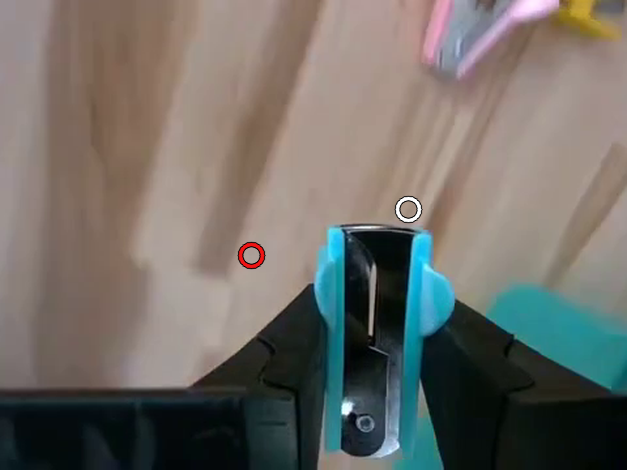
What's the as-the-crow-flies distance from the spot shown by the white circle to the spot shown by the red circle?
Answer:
81 mm
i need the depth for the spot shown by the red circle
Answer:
199 mm
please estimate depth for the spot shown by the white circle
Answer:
213 mm
